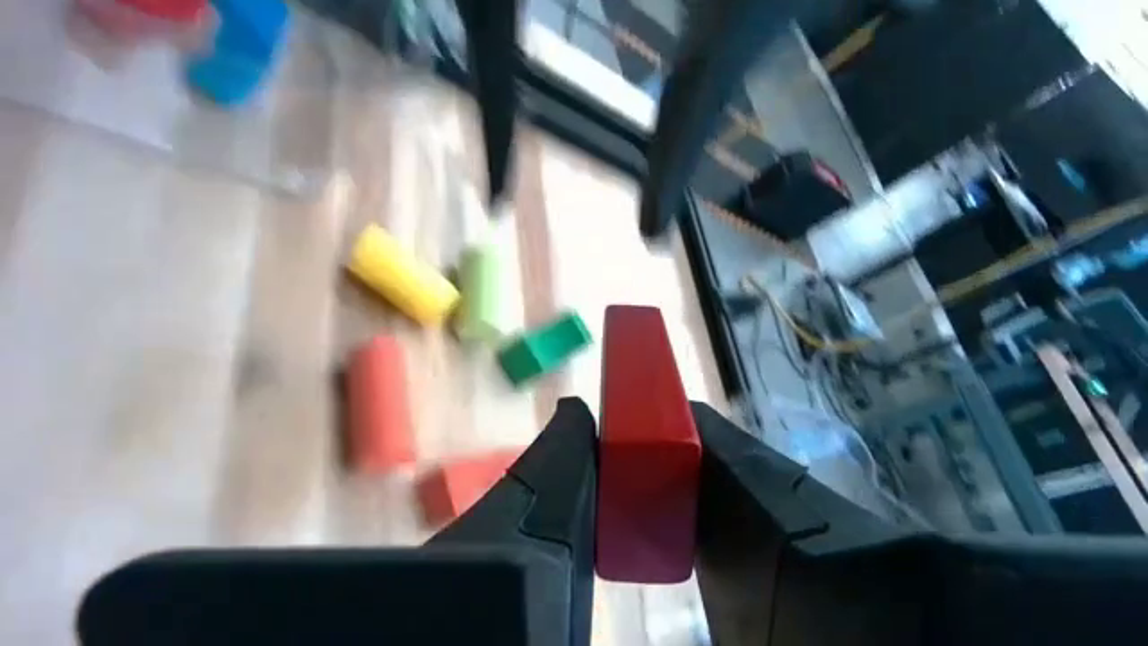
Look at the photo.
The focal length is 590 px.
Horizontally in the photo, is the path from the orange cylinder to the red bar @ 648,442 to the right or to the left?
right
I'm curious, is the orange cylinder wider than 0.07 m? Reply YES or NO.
NO
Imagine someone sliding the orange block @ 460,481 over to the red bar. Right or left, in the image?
right
